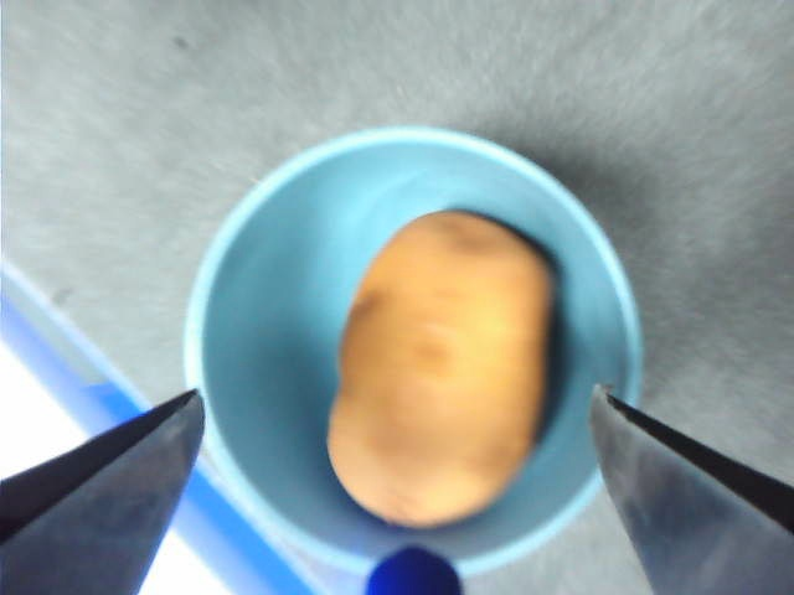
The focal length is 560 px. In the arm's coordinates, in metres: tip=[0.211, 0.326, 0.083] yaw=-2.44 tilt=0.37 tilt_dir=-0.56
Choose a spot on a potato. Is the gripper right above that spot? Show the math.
Potato: at (441, 365)
Going straight down, the gripper lands at: (428, 363)
Error right in the picture ≈ 0.007 m
Error up in the picture ≈ 0.008 m
Picture right, in the arm's axes = (cos(yaw), sin(yaw)) = (cos(-2.44), sin(-2.44)) = (-0.764, -0.645)
Picture up, in the arm's axes = (-sin(yaw), cos(yaw)) = (0.645, -0.764)
Move = error right × picture right + error up × picture up = 0.007 × (-0.764, -0.645) + 0.008 × (0.645, -0.764) = (0.000, -0.011) m
New position = tip + move = (0.211, 0.326) + (0.000, -0.011) = (0.211, 0.315) m
Distance to move = √(0.000² + (-0.011)²) = 0.011 m
Lined up (within 0.02 m)? 0.011 < 0.02, so yes
